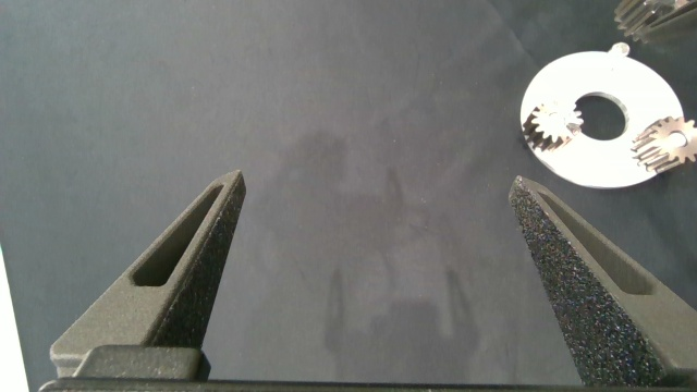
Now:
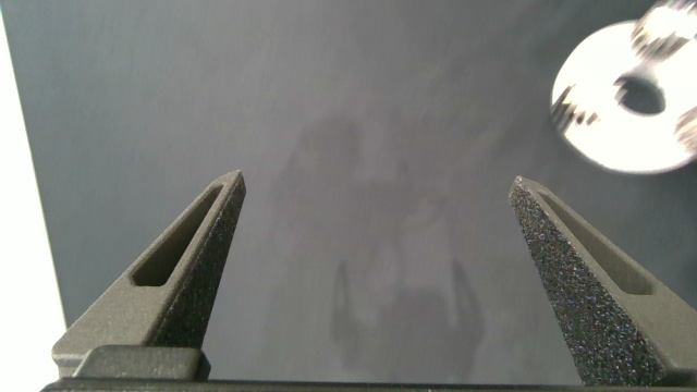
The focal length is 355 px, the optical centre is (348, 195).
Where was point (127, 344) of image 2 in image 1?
on the gripper
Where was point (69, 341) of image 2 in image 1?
on the gripper
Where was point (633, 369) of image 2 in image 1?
on the gripper
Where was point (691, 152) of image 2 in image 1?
[653, 174]
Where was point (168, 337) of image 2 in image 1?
on the gripper
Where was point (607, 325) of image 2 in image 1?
on the gripper
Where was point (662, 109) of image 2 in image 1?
[624, 131]
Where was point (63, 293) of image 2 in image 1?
[28, 346]
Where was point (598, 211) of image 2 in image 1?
hidden
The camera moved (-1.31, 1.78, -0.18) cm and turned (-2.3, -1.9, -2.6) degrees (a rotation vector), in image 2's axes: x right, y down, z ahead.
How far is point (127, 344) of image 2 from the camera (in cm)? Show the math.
Match in image 1: it moves with the camera, so can't triangulate
Depth by eye ≈ 6.4 cm
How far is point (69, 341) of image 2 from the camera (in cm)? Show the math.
Match in image 1: it moves with the camera, so can't triangulate
Depth by eye ≈ 6.5 cm
